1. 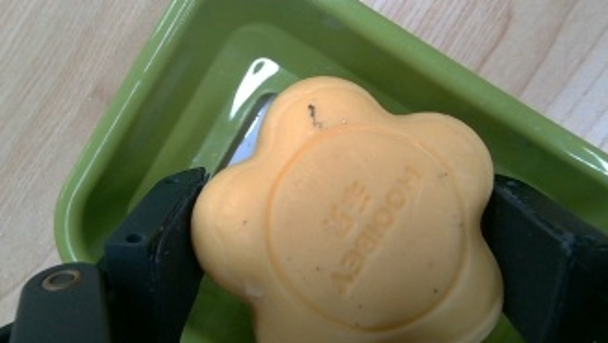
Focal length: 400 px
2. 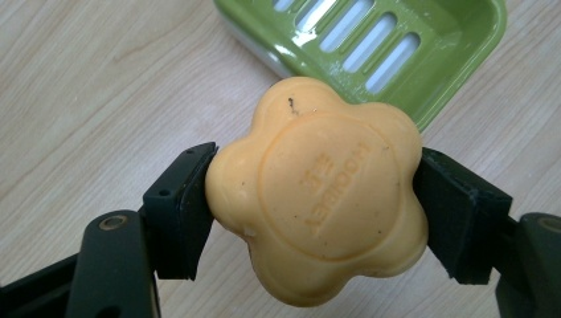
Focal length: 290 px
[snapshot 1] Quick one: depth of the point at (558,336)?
2.6 in from the camera.
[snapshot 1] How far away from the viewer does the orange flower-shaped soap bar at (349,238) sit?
Depth: 2.6 in.
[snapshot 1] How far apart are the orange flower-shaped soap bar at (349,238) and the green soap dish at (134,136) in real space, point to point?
About 2.4 in apart.
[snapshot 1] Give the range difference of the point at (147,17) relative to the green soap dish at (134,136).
It's 1.2 in farther away.
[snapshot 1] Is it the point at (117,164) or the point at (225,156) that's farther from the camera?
I'd go with the point at (225,156).
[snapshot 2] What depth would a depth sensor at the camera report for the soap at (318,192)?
Depth: 2.6 in.
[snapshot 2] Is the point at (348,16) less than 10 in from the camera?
Yes
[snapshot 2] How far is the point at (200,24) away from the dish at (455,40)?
Somewhere around 5.6 in.
